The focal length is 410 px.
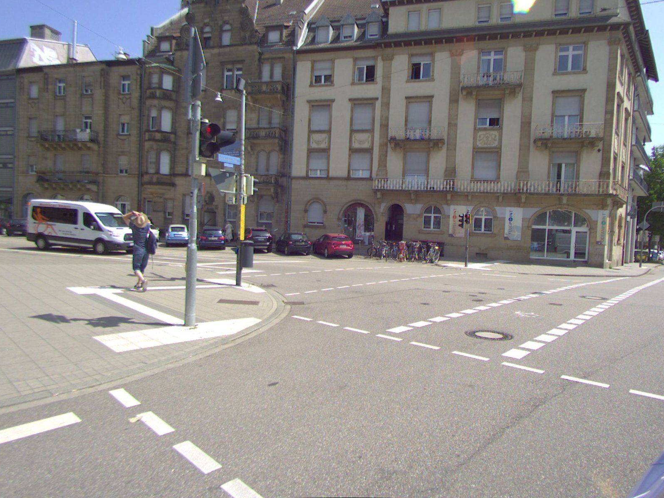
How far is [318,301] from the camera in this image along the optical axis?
9938 mm

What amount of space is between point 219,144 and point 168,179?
107ft

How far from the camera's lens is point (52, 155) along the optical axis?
40841mm

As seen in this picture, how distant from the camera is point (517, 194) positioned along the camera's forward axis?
28.1 metres

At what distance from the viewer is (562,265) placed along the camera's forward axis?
25.5 meters

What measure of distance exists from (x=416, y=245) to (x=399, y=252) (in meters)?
1.24

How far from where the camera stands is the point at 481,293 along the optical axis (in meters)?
11.6

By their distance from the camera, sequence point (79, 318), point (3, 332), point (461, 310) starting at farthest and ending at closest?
point (461, 310) > point (79, 318) > point (3, 332)

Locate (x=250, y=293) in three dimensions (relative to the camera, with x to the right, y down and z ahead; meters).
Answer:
(-2.10, 1.11, 10.70)

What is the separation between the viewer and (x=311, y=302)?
32.4ft

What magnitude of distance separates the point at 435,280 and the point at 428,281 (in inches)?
18.6

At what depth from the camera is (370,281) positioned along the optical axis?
46.0 ft

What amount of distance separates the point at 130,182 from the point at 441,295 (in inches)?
1396

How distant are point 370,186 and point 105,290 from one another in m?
24.0

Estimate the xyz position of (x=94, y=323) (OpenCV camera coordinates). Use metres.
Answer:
(-3.68, 1.10, 6.54)

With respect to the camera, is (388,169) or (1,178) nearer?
(388,169)

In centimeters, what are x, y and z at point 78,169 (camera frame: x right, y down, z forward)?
(-2394, -728, 3986)

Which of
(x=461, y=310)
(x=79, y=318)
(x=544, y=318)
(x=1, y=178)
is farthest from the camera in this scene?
(x=1, y=178)

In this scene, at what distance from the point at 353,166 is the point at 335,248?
9077 millimetres

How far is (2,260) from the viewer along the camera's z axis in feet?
45.7

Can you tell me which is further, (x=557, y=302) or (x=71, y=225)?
(x=71, y=225)

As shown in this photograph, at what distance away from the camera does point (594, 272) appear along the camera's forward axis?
22.5 m

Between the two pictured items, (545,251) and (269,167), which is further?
(269,167)
